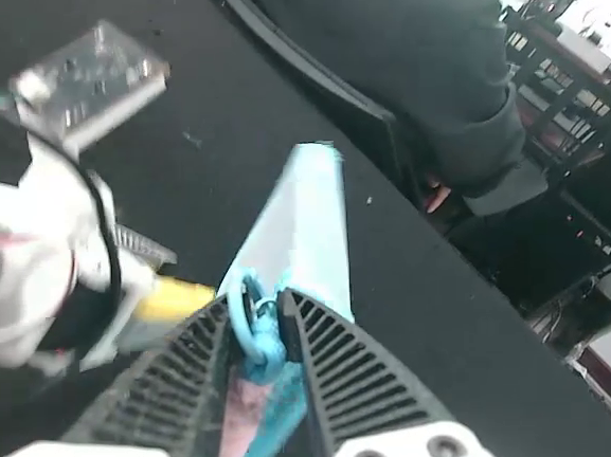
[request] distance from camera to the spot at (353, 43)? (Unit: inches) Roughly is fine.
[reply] 23 inches
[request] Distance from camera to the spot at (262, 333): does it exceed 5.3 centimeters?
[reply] yes
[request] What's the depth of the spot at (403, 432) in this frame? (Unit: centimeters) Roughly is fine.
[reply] 8 centimeters
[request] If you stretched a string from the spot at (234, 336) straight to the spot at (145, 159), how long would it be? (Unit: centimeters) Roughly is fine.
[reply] 30 centimeters
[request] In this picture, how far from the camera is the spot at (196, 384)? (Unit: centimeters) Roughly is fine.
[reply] 10 centimeters
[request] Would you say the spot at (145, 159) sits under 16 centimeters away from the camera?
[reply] no
